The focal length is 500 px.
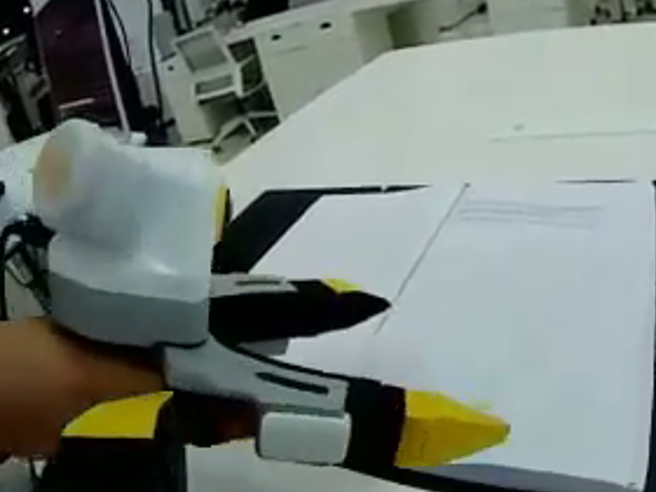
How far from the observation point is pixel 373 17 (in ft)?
8.868

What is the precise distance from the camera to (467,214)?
0.425 meters

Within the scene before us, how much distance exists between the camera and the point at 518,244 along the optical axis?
36.4 centimetres

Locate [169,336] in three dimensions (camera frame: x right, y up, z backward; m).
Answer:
(-0.058, -0.033, -0.172)

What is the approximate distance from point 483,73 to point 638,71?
27.6 centimetres

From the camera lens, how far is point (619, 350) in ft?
0.805

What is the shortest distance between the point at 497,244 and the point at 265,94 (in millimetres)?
3280

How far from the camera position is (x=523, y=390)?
10.00 inches

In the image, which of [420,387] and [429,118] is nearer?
[420,387]

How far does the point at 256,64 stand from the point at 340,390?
133.57 inches

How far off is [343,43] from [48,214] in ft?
8.881

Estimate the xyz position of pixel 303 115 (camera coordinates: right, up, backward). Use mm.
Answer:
(-52, 244, -921)

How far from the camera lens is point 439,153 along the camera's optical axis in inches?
22.65

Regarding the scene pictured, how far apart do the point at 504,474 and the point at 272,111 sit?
3.421m

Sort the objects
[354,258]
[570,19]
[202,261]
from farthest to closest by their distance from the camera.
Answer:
[570,19] → [354,258] → [202,261]

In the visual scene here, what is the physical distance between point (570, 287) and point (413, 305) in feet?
0.369

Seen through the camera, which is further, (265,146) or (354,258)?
(265,146)

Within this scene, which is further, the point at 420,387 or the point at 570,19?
the point at 570,19

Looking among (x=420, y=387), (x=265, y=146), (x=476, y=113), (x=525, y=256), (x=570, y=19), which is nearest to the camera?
(x=420, y=387)

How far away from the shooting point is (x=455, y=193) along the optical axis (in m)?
0.463

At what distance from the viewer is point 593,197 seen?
377 mm

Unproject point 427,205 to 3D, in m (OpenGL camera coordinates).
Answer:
(0.096, 0.039, -0.468)

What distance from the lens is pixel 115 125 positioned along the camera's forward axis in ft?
1.960
